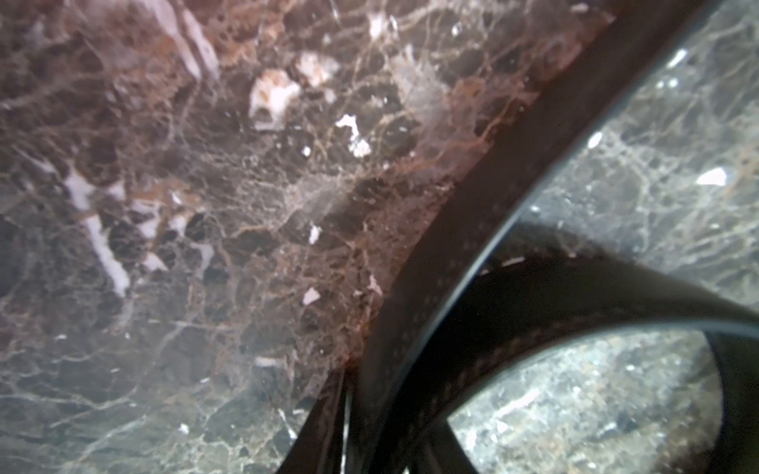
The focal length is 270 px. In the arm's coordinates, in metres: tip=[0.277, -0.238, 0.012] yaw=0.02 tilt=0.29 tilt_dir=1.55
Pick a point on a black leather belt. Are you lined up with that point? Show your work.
Black leather belt: at (428, 367)
Where the gripper would land: (373, 381)
Offset right in the image ≈ 0.014 m
Offset up in the image ≈ 0.023 m
Image right, in the arm's axes = (cos(yaw), sin(yaw)) = (cos(0.02), sin(0.02)) = (1.000, 0.020)
Image up, in the arm's axes = (-sin(yaw), cos(yaw)) = (-0.020, 1.000)
Move = offset right × image right + offset up × image up = 0.014 × (1.000, 0.020) + 0.023 × (-0.020, 1.000) = (0.014, 0.023) m
Target = tip + move = (0.277, -0.238) + (0.014, 0.023) = (0.291, -0.215) m
Length of the move = √(0.014² + 0.023²) = 0.027 m
Lined up (within 0.02 m)? 0.027 ≥ 0.02, so no
